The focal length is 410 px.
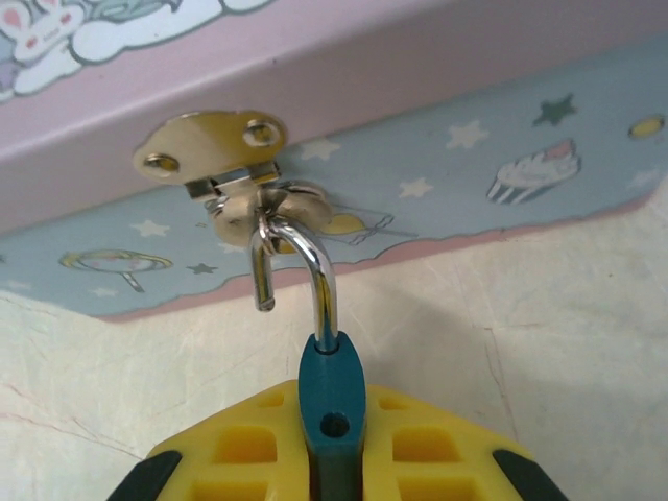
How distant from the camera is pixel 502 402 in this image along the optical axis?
92 mm

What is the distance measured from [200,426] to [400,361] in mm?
50

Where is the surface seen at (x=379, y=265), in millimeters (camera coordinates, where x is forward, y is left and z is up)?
(113, -14, -4)

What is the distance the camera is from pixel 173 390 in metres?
0.12

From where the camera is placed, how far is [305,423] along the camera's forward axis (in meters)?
0.06

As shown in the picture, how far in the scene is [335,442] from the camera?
62mm

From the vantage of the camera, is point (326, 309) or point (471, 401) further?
point (471, 401)

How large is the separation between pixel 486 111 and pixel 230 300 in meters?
0.09

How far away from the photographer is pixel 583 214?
3.87 inches

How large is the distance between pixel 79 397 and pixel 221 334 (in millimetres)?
51

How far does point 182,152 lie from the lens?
2.24 inches

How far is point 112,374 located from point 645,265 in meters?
0.15

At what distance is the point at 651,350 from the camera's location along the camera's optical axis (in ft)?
0.29

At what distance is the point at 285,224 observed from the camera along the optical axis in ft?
0.24

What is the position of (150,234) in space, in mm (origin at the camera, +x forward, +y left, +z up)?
(82, 36, 4)

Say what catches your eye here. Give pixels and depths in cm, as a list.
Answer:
- padlock (331,391): 6.8 cm
- brass hasp (214,152): 5.8 cm
- pale blue cartoon tin (469,136): 6.7 cm

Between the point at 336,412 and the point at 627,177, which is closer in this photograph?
the point at 336,412

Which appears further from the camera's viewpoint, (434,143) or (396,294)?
(396,294)
